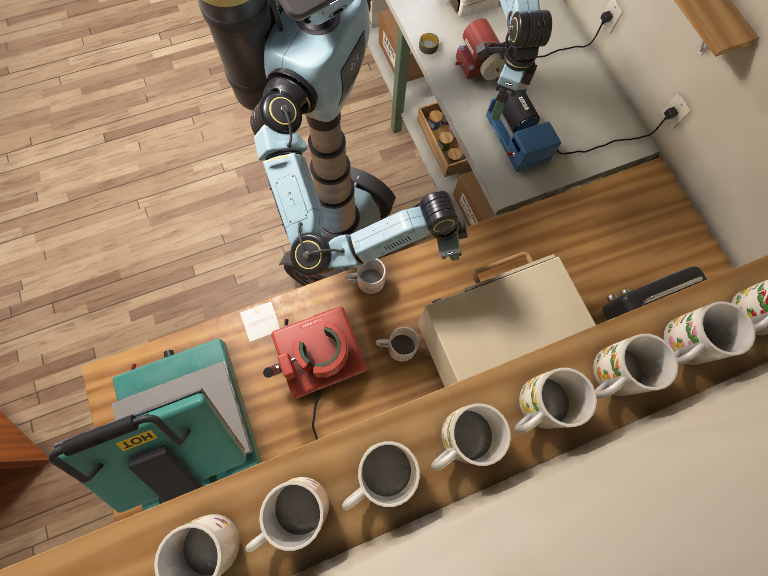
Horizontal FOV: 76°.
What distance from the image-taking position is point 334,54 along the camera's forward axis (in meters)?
1.10

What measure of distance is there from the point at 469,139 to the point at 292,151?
0.77 m

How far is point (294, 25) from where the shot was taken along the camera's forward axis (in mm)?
1108

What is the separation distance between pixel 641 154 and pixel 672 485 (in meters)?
1.52

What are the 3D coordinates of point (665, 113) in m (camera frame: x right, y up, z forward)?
(0.888, 0.551, 1.537)

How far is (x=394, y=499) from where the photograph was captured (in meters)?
0.67

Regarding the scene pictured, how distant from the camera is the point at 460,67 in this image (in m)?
1.74

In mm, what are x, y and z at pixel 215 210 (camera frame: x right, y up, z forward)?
(-871, 401, 2520)

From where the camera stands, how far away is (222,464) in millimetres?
1116

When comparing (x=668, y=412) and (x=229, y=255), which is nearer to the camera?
(x=668, y=412)

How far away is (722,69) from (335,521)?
1.52 m

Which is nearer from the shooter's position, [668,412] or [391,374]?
[668,412]

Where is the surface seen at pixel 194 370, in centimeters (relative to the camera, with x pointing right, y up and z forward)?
(-51.3, -22.3, 131.9)

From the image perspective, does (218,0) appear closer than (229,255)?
Yes

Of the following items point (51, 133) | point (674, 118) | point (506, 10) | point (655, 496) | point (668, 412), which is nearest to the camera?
point (655, 496)

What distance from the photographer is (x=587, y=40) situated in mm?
1790

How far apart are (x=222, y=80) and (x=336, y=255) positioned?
217.0cm

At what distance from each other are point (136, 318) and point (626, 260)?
6.955ft

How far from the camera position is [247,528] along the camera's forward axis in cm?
70.7

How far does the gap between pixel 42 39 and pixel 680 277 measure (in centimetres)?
345.1

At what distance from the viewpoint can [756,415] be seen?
0.52m

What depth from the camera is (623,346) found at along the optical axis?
28.06 inches

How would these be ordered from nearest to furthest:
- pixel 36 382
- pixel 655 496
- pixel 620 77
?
pixel 655 496, pixel 620 77, pixel 36 382
